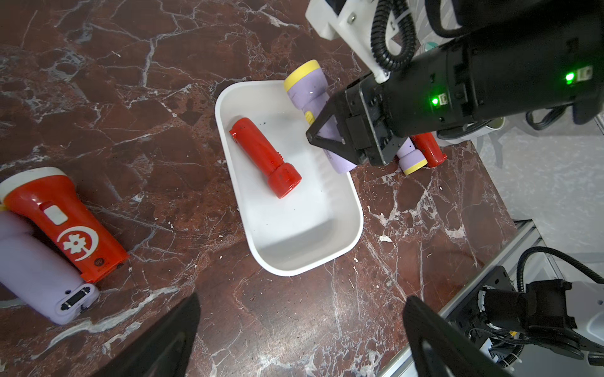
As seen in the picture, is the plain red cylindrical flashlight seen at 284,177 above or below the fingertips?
above
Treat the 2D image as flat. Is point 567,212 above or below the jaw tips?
above
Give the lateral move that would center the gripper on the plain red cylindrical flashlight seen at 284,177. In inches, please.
0.9 inches left
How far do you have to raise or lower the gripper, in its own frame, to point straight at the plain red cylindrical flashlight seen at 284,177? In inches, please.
1.3 inches down
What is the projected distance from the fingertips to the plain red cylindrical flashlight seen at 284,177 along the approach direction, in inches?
8.2 inches
